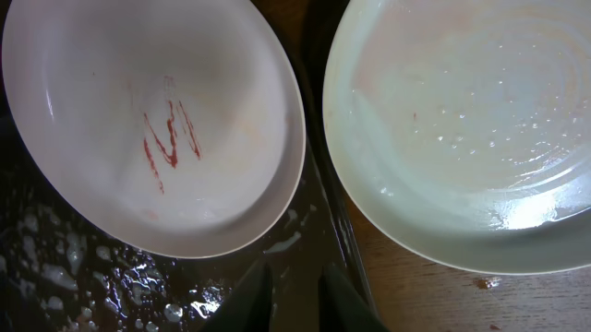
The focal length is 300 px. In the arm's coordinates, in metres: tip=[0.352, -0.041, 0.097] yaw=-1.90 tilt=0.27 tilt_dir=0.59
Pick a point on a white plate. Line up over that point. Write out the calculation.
White plate: at (140, 77)
Where the gripper would land: (327, 178)
Error right in the picture ≈ -0.119 m
Error up in the picture ≈ 0.063 m
Picture right, in the arm's axes = (cos(yaw), sin(yaw)) = (cos(-1.90), sin(-1.90)) = (-0.323, -0.946)
Picture up, in the arm's axes = (-sin(yaw), cos(yaw)) = (0.946, -0.323)
Move = error right · picture right + error up · picture up = -0.119 · (-0.323, -0.946) + 0.063 · (0.946, -0.323) = (0.098, 0.092) m
Target = tip + move = (0.352, -0.041) + (0.098, 0.092) = (0.450, 0.051) m
Length of the move = √(0.098² + 0.092²) = 0.134 m
Lined up to begin with (within 0.02 m)? 0.134 ≥ 0.02, so no
